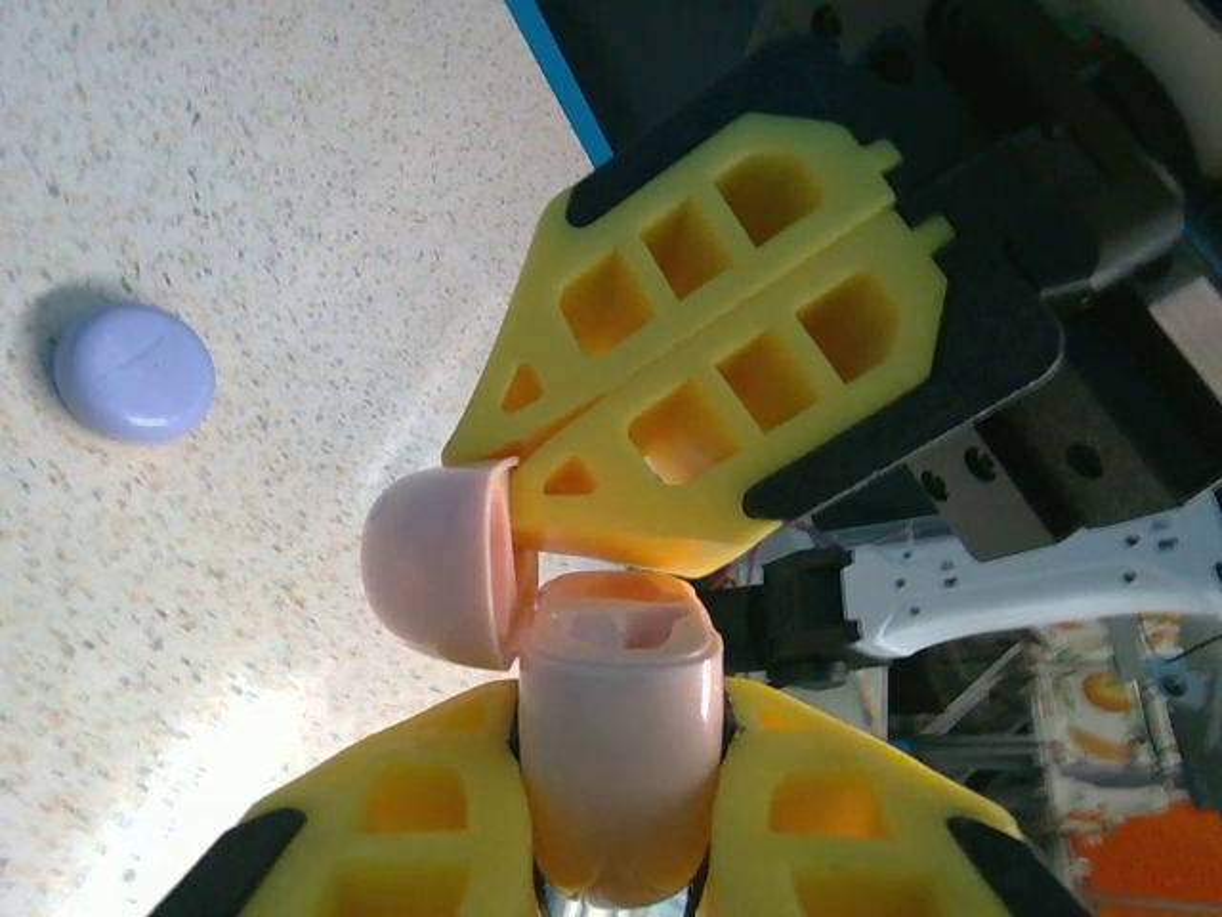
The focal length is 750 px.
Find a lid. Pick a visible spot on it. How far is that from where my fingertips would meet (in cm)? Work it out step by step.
Where the fingertips would meet: pixel (621, 730), depth ≈ 9.3 cm
Lid: pixel (443, 589), depth ≈ 7.4 cm
Forward = object depth - fingertip depth = 7.4 - 9.3 = -1.9 cm
Right of the fingertips ≈ -1.8 cm
Down from the fingertips ≈ -2.1 cm
Straight-line distance = √(forward² + right² + down²) = √((-1.9)² + (-1.8)² + (-2.1)²) = 3.4 cm
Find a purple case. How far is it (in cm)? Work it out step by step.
Location: (136, 373)
Opposite edges: (133, 302), (133, 442)
Size in the image = 442 - 302 = 140 px
True size ≈ 4.7 cm
Depth = focal length × true size / size in the image = 750 × 4.7 / 140 = 25.2 cm
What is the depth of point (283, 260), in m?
0.328
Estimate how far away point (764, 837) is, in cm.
6.3
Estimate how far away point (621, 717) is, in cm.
6.9
